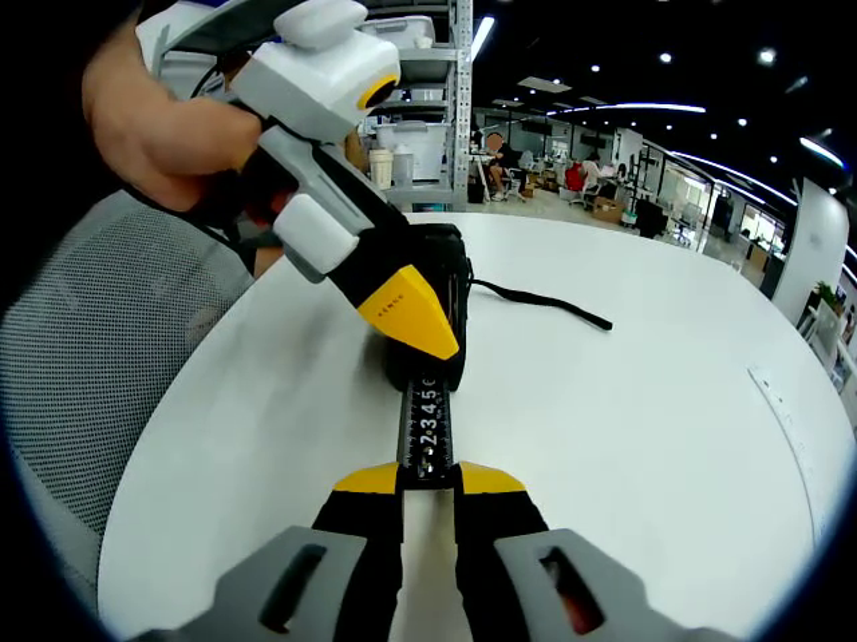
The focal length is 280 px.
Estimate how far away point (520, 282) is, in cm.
27.7
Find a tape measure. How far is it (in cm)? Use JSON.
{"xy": [426, 460], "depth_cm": 11.4}
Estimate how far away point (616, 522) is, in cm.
9.2
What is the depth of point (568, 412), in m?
0.150
